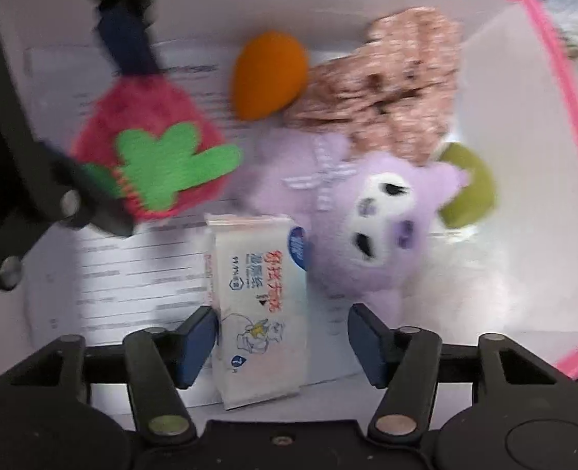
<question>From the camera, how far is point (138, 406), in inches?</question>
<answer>2.4</answer>
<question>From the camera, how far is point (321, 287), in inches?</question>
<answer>8.4</answer>
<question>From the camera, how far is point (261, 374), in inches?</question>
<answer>6.6</answer>
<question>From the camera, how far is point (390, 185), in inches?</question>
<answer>7.6</answer>
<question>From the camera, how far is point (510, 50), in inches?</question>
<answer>7.6</answer>
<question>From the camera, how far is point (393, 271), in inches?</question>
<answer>7.6</answer>
